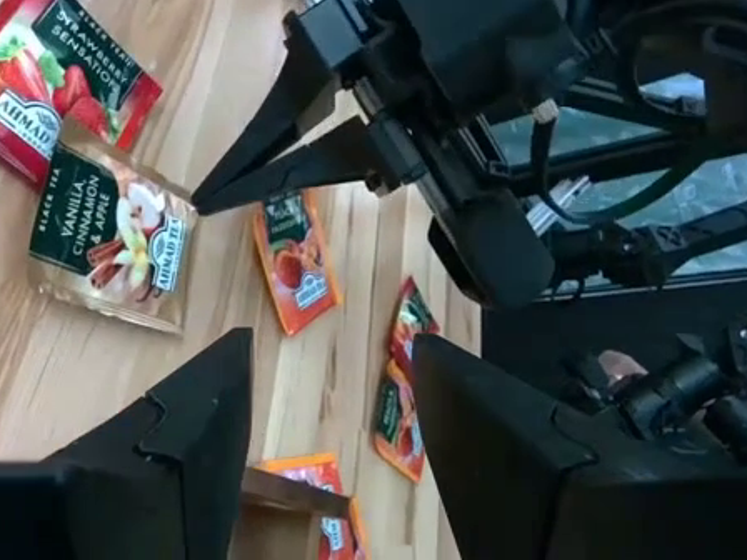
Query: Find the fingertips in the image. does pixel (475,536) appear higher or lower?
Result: lower
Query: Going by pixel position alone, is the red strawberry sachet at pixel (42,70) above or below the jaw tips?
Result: above
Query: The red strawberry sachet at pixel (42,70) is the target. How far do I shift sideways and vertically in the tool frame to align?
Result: left by 102 mm; up by 55 mm
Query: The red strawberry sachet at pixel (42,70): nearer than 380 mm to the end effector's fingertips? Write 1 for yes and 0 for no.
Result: 1
